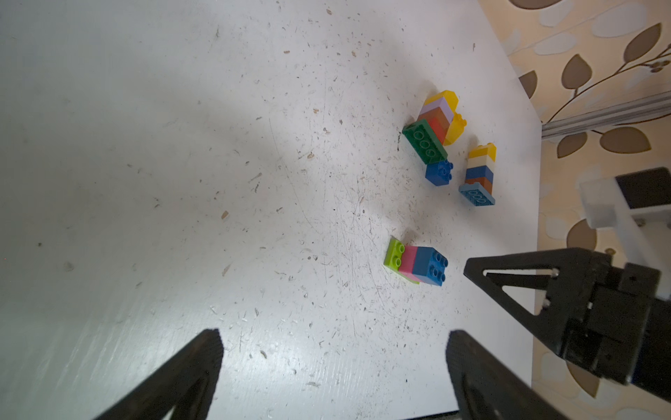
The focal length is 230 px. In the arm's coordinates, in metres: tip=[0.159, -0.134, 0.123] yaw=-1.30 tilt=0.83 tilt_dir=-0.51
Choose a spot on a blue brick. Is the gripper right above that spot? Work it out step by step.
Blue brick: at (439, 172)
Going straight down, the gripper lands at: (245, 289)
Gap right in the picture ≈ 0.252 m
Gap up in the picture ≈ 0.120 m
Picture right, in the arm's axes = (cos(yaw), sin(yaw)) = (cos(-1.30), sin(-1.30)) = (0.267, -0.964)
Picture up, in the arm's axes = (-sin(yaw), cos(yaw)) = (0.964, 0.267)
Move = gap right * picture right + gap up * picture up = 0.252 * (0.267, -0.964) + 0.120 * (0.964, 0.267) = (0.183, -0.211) m
New position = tip + move = (0.159, -0.134) + (0.183, -0.211) = (0.342, -0.345) m
Distance to move = sqrt(0.183^2 + (-0.211)^2) = 0.279 m
Lined up (within 0.02 m)? 0.279 >= 0.02, so no
